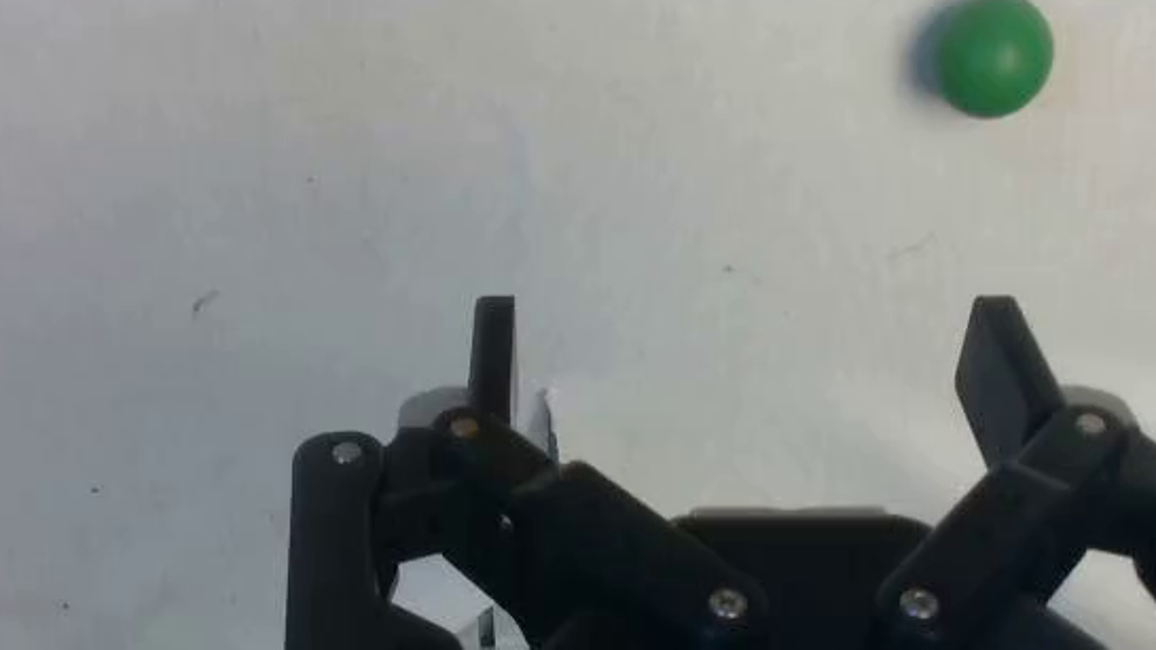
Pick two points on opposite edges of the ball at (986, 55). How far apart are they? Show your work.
Real size: about 4.0 cm
Endpoints: (936, 55), (1053, 55)
Size in the image = 1053 - 936 = 117 px
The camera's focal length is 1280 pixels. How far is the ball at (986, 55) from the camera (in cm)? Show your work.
Depth = focal length * real size / size in the image = 1280 * 4.0 / 117 = 43.8 cm
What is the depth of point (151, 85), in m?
0.496
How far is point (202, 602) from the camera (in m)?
0.681
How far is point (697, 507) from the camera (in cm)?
64.0
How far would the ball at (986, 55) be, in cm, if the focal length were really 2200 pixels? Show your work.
Depth = focal length * real size / size in the image = 2200 * 4.0 / 117 = 75.2 cm
